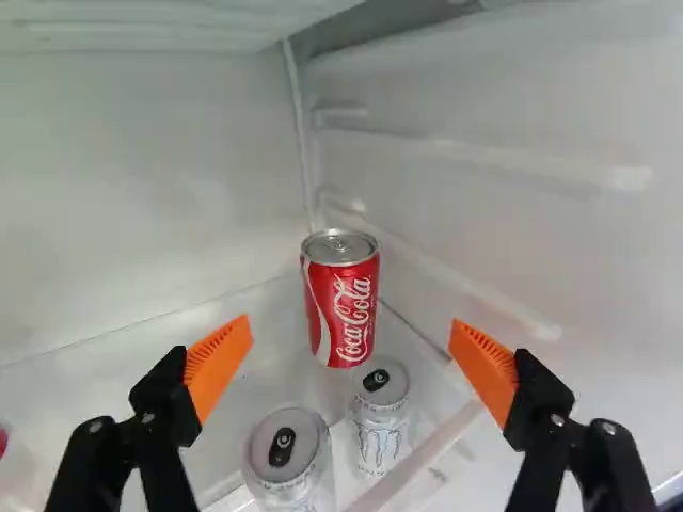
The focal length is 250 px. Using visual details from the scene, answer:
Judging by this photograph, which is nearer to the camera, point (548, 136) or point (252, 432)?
point (548, 136)

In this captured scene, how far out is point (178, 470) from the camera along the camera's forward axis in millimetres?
83

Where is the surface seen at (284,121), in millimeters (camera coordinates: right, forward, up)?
(-77, 281, 166)

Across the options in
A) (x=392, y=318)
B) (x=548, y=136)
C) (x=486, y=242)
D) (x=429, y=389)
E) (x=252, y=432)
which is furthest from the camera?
(x=392, y=318)

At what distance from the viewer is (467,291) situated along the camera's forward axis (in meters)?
0.184

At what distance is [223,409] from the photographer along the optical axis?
1.053 feet

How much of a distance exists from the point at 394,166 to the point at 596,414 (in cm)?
20.6

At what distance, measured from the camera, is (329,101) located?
251mm

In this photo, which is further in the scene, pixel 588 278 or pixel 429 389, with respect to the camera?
pixel 429 389

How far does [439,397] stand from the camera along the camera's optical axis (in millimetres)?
215

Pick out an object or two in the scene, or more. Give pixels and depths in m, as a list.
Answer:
- red can [342,309]: 0.176 m

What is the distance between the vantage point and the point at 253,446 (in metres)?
0.178

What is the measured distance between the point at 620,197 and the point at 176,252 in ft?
1.106

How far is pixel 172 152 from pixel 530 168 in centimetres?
28.8

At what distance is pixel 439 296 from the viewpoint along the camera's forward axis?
0.684ft

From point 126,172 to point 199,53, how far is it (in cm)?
12.6

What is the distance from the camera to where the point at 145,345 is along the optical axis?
0.884 feet

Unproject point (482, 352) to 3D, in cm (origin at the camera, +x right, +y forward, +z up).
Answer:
(6.8, 13.3, -4.4)
